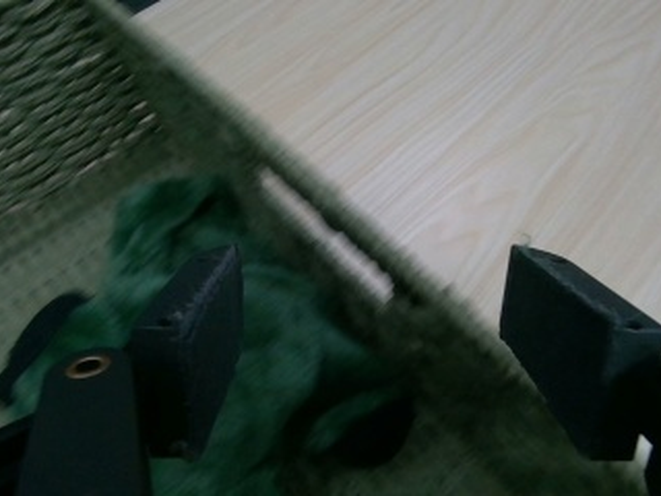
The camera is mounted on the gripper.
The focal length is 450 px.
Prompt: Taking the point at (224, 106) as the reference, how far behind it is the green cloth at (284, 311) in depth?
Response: 0.03m

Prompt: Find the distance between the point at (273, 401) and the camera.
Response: 0.19m

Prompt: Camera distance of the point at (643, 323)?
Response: 0.07m

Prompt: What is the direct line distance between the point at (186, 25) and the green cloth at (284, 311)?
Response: 0.31m

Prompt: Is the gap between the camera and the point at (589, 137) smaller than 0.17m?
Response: nope

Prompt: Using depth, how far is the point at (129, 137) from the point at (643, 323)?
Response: 0.32m

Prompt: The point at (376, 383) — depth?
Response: 0.21m

